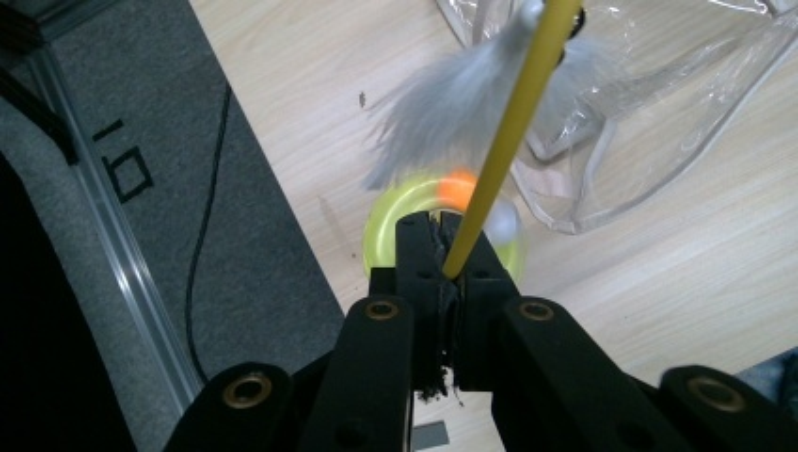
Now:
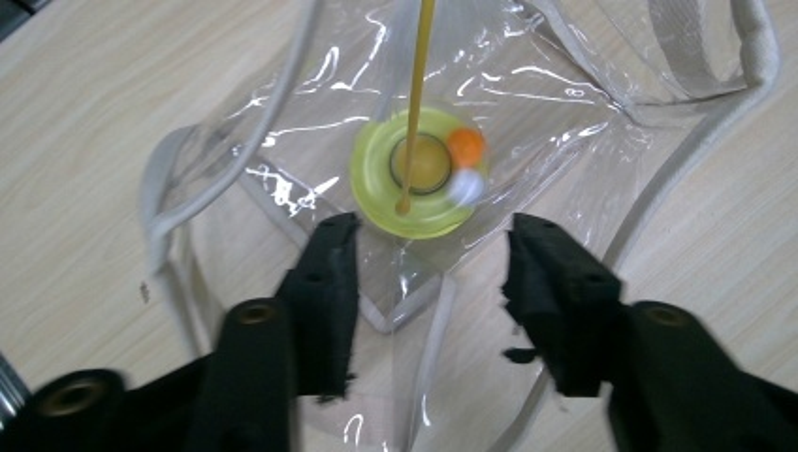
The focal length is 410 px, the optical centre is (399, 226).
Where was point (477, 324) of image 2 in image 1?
[615, 171]
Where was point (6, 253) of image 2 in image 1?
[268, 52]
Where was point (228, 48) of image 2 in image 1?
out of view
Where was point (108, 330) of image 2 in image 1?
[330, 121]
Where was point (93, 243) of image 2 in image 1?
[331, 56]
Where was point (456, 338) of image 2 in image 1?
[596, 178]
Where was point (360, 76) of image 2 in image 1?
out of view
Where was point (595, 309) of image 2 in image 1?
on the gripper
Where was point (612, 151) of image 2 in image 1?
[762, 54]
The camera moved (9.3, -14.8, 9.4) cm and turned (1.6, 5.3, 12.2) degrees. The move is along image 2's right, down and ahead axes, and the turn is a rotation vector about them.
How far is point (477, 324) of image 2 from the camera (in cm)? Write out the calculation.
Match in image 1: (615, 171)
Lens distortion: small
Without the rotation = (615, 171) rotated by (-1.6, -5.3, -12.2) degrees = (554, 146)
Disparity in y = 146 - 324 = -178 px
Pixels from centre = 146 - 226 = -80 px
Depth = (focal length * move down - pixels from centre * move ahead) / disparity = (410 * (-14.8) - (-80) * 9.4) / (-178) = (-6068 - (-752)) / (-178) = -5316 / (-178) = 29.9 cm
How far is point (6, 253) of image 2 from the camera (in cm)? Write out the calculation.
Match in image 1: (268, 52)
Lens distortion: small
Without the rotation = (268, 52) rotated by (-1.6, -5.3, -12.2) degrees = (193, 95)
Disparity in x = 193 - 6 = 187 px
Pixels from centre = 193 - 399 = -206 px
Depth = (focal length * move right - pixels from centre * move ahead) / disparity = (410 * 9.3 - (-206) * 9.4) / 187 = (3813 - (-1936.4)) / 187 = 5749.4 / 187 = 30.7 cm
